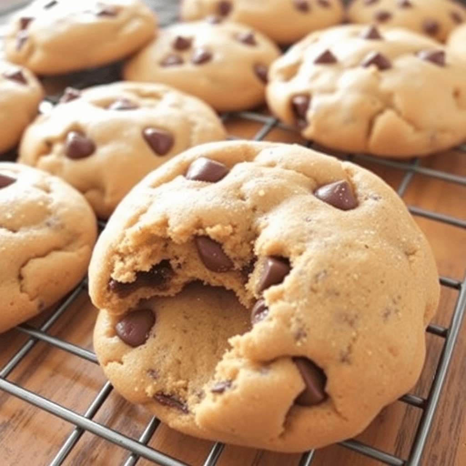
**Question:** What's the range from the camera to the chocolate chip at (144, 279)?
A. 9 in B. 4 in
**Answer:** A

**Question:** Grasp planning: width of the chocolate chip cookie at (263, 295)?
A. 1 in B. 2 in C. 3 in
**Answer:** C

